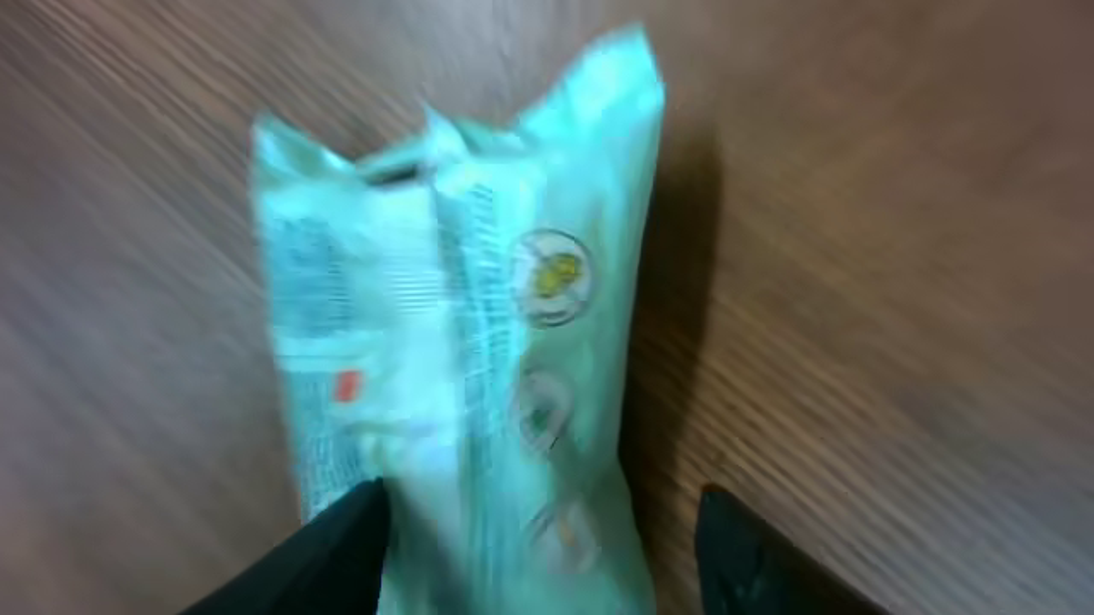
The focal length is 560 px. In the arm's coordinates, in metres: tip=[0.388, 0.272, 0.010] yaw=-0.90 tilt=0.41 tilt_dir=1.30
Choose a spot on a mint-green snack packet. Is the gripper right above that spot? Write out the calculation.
Mint-green snack packet: at (450, 246)
Going straight down, the gripper lands at: (540, 509)
Gap right in the image ≈ -0.012 m
Gap up in the image ≈ 0.044 m
Image right, in the arm's axes = (cos(yaw), sin(yaw)) = (cos(-0.90), sin(-0.90)) = (0.622, -0.783)
Image up, in the arm's axes = (-sin(yaw), cos(yaw)) = (0.783, 0.622)
Move = gap right × image right + gap up × image up = -0.012 × (0.622, -0.783) + 0.044 × (0.783, 0.622) = (0.027, 0.037) m
New position = tip + move = (0.388, 0.272) + (0.027, 0.037) = (0.415, 0.309) m
Length of the move = √(0.027² + 0.037²) = 0.046 m
Lined up (within 0.02 m)? 0.046 ≥ 0.02, so no
